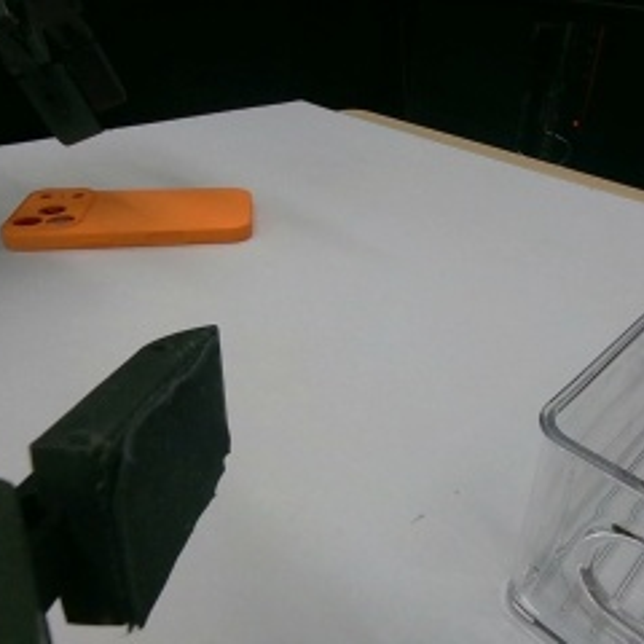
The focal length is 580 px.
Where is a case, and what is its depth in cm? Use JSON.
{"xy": [132, 213], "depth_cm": 38.6}
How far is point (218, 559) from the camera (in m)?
0.188
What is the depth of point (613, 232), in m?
0.433
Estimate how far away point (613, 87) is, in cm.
191.4
